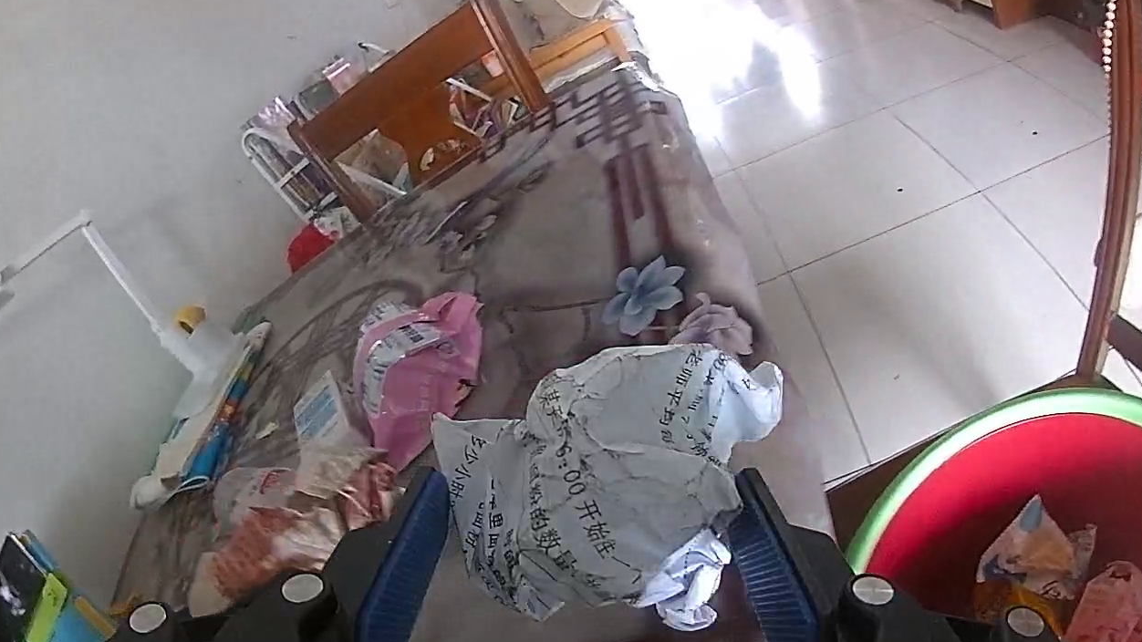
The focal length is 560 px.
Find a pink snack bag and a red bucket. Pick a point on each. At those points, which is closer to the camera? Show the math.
Pink snack bag: pixel (416, 362), depth: about 33.4 cm
Red bucket: pixel (939, 518), depth: about 27.5 cm
Depths: 27.5 < 33.4
Closer to the camera: red bucket
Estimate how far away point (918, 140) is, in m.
1.399
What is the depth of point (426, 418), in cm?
34.9
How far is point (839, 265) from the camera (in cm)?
126.7
